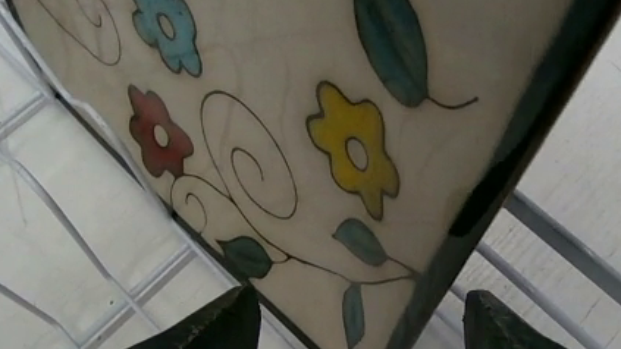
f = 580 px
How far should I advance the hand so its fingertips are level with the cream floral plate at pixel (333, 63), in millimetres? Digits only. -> 19
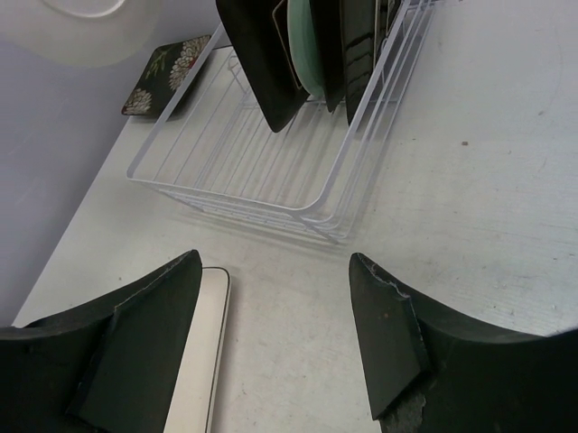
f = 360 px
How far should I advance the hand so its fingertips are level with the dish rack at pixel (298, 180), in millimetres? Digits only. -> 259
